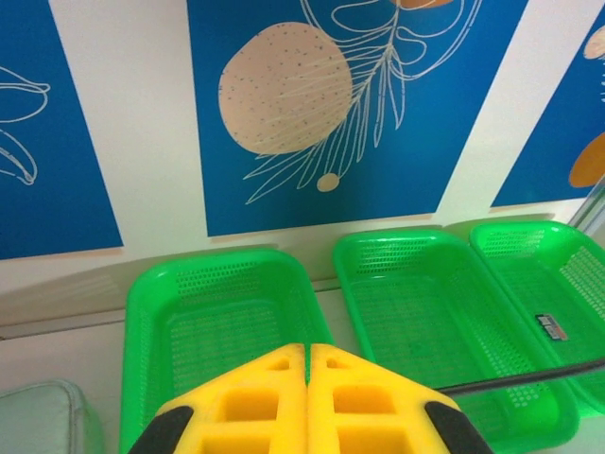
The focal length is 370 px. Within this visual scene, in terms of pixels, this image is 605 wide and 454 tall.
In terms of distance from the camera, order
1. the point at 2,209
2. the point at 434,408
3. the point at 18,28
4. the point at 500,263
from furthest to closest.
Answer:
the point at 500,263
the point at 2,209
the point at 18,28
the point at 434,408

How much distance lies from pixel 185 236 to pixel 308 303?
21.5 cm

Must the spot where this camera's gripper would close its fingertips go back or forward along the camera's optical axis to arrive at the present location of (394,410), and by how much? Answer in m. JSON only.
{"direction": "back", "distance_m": 0.029}

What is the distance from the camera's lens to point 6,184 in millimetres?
446

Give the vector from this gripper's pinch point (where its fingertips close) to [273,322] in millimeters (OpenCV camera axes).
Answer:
(-51, 125, 530)

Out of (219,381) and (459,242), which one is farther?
(459,242)

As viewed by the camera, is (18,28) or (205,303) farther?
(205,303)

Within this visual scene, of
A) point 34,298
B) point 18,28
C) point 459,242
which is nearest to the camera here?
point 18,28

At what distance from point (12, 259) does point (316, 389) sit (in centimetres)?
61.0

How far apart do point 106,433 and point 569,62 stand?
832 mm

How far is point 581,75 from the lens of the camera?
22.27 inches

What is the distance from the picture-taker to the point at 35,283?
1.830 ft

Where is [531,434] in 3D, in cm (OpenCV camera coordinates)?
(29.4, 26.8, 47.4)

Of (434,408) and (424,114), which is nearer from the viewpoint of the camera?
(434,408)

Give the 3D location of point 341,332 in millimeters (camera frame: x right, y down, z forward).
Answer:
(66, 181, 635)

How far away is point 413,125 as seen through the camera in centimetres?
54.8

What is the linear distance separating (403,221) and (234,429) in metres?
0.66

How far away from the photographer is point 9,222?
48.0cm

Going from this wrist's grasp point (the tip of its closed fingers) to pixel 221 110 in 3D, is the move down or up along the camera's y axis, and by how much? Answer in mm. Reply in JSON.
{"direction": "up", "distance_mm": 178}

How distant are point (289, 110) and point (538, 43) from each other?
1.179ft

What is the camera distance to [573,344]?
65.3cm

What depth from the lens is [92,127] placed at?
0.43 meters

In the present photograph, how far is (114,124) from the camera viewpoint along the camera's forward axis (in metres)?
0.43

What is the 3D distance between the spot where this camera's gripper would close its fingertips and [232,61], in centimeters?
40.4

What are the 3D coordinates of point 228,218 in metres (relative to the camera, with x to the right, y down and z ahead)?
(-0.115, -0.013, 0.574)

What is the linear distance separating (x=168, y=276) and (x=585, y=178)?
81.8 cm

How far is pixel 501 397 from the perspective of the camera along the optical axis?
1.842ft
